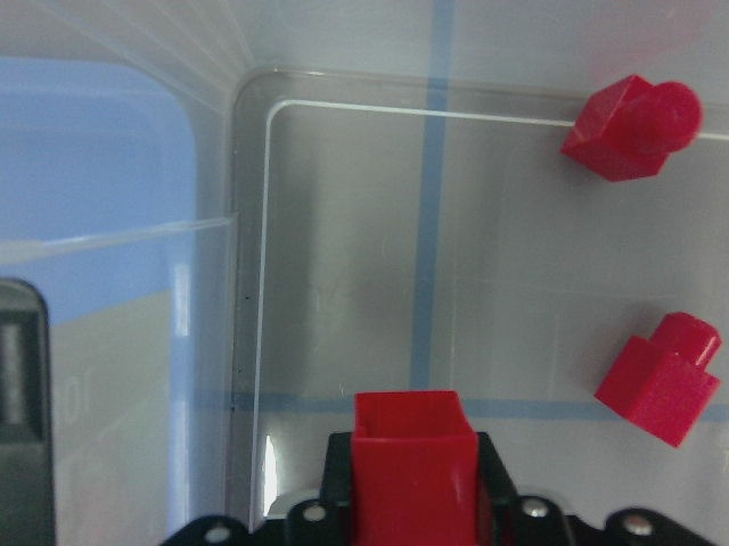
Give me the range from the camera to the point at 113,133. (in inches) 9.5 in
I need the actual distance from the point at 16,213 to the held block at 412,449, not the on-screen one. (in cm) 22.8 cm
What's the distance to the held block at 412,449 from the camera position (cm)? 12.9 cm
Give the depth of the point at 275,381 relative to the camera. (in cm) 26.5 cm
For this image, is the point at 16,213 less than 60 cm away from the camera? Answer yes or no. yes
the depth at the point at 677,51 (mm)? 248 mm
